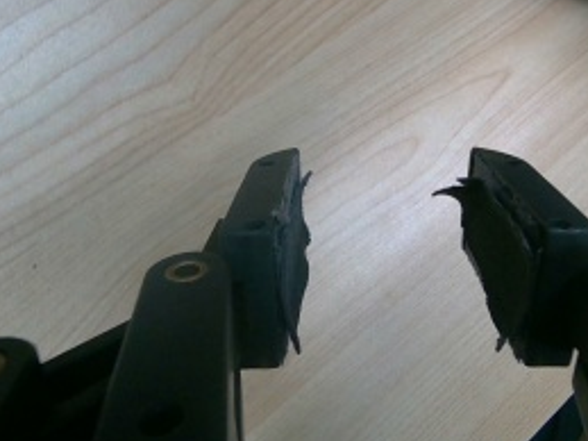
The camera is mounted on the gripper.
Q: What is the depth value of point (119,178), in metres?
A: 0.162 m.
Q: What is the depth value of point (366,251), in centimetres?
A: 17.9 cm.
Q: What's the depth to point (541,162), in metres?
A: 0.191 m.
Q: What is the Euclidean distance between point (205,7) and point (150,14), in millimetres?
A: 17 mm.
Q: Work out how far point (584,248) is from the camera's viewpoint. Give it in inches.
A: 2.9 in.
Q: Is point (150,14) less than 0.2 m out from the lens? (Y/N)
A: Y.
